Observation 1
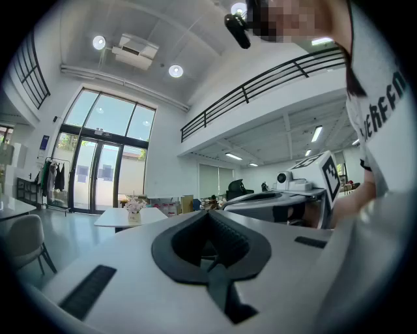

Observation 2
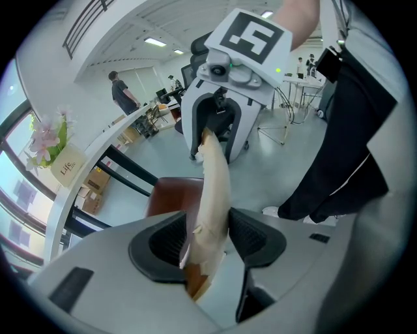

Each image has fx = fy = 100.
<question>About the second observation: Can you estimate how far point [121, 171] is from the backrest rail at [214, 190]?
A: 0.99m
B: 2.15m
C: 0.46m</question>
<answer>B</answer>
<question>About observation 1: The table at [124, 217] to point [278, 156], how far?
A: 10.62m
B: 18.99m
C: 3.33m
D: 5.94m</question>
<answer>D</answer>
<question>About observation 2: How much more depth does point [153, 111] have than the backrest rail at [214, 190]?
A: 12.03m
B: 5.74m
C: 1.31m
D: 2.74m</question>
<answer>D</answer>
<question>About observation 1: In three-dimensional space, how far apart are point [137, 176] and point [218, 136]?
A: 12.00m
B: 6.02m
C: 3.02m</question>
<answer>C</answer>
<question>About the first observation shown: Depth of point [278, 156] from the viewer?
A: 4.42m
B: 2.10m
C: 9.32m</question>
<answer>A</answer>
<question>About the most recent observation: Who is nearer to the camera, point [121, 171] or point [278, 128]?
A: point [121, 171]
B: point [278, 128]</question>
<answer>B</answer>
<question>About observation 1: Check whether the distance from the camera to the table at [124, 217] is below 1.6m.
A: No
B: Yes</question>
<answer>B</answer>
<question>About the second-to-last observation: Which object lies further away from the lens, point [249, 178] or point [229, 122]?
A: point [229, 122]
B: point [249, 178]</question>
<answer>B</answer>
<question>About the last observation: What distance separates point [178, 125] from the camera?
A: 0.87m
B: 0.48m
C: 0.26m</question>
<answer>A</answer>
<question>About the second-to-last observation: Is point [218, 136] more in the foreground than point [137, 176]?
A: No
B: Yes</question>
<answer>B</answer>
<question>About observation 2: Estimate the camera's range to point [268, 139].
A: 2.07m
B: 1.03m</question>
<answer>B</answer>
